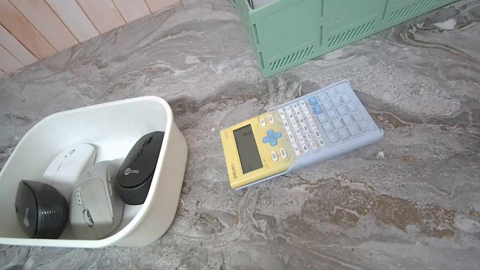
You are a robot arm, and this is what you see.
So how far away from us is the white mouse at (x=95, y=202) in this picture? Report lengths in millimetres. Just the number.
259
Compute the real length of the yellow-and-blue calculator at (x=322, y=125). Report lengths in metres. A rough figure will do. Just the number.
0.16
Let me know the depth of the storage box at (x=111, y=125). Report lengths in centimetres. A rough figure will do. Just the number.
31
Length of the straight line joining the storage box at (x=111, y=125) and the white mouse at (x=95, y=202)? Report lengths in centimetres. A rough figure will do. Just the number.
11
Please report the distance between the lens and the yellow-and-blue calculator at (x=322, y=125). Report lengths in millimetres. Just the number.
244
